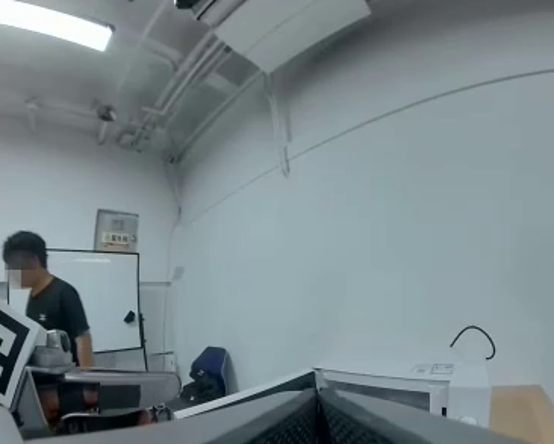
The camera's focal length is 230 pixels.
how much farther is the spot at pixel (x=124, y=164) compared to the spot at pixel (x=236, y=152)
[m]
0.39 m

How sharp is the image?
It is somewhat soft and lacks fine detail.

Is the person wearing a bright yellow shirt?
No, the person's shirt is dark.

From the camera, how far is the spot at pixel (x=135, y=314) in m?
1.77 m

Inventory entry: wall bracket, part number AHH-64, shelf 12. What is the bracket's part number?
AHH-64

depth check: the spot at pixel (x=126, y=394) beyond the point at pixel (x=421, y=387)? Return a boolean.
false

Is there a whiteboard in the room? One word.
Yes

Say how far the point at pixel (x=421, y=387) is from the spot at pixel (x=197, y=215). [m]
2.21 m

